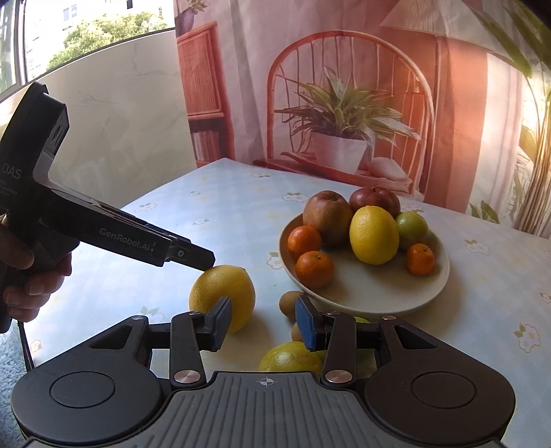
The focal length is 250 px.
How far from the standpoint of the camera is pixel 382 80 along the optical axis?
1.322 ft

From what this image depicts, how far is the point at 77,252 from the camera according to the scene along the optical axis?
13.82 inches

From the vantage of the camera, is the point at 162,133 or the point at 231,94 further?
the point at 162,133

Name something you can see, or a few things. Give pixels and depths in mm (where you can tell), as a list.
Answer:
- window (86, 31)
- printed backdrop (344, 103): 482 mm

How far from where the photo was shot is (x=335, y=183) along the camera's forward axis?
47.5cm

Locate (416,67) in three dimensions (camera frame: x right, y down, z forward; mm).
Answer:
(293, -333, 347)

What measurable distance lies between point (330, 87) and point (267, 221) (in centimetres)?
35.3

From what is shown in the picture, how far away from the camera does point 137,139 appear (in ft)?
2.955

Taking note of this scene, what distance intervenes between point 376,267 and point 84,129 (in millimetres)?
1092

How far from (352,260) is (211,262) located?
15.8 centimetres

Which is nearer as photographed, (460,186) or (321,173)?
(460,186)

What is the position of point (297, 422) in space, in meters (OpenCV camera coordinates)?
(0.007, 0.036, 0.042)

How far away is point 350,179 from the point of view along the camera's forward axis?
1.853 ft

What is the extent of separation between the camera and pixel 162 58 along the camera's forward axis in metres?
0.760

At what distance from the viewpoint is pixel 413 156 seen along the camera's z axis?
0.454m

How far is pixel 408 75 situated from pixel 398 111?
0.082 m

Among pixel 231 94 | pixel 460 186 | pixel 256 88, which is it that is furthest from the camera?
pixel 231 94

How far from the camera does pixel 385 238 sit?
0.768 ft
